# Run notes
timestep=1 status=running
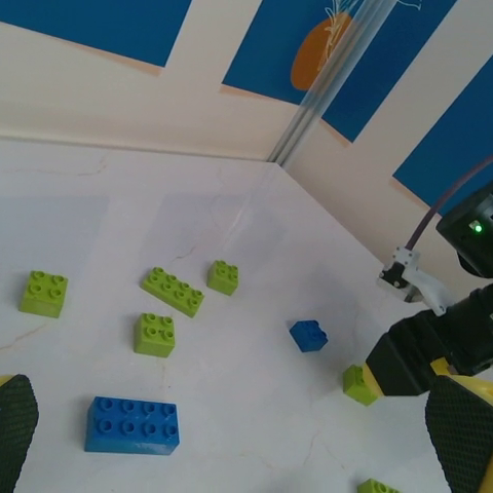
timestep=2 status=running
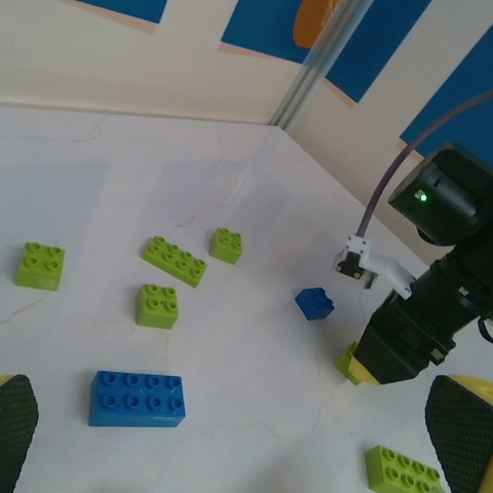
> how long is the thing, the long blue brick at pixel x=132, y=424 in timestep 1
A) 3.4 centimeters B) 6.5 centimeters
B
